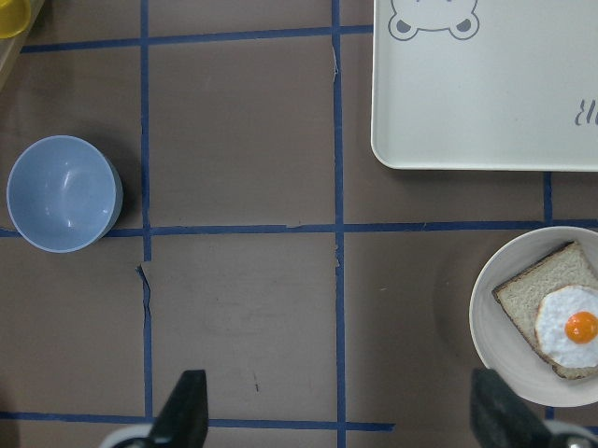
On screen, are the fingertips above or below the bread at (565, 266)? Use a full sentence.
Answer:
In the photo, the fingertips are below the bread at (565, 266).
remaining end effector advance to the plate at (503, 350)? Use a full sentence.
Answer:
The along-axis distance from the fingertips to the plate at (503, 350) works out to 33.0 cm.
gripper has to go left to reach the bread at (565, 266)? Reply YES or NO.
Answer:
NO
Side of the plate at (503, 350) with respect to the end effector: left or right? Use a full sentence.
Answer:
With the gripper as reference, the plate at (503, 350) sits to the right.
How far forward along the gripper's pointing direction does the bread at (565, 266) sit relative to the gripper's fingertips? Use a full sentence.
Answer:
The forward distance from the fingertips along the approach axis to the bread at (565, 266) is 32.2 cm.
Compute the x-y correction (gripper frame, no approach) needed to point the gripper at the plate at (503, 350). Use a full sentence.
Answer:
In the gripper's own frame, pointing the fingers straight at the plate at (503, 350) calls for a shift of 21.8 cm to the right and 12.5 cm down.
